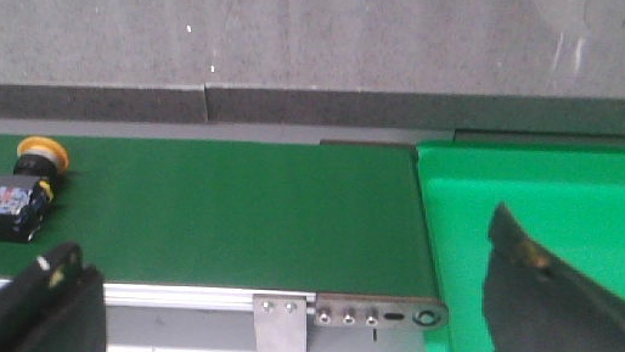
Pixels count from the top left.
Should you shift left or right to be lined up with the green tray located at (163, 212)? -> left
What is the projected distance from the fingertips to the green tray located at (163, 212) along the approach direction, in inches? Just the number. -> 11.1
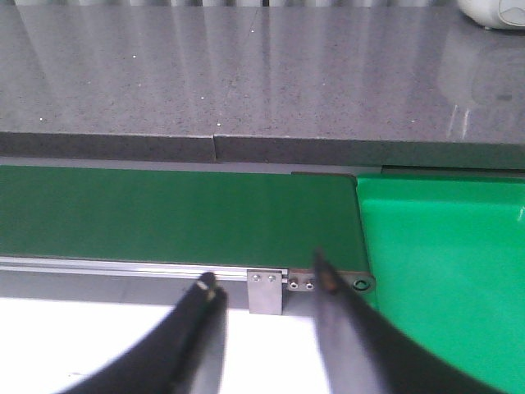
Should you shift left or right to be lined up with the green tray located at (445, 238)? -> right
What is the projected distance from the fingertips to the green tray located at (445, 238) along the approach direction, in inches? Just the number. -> 13.9
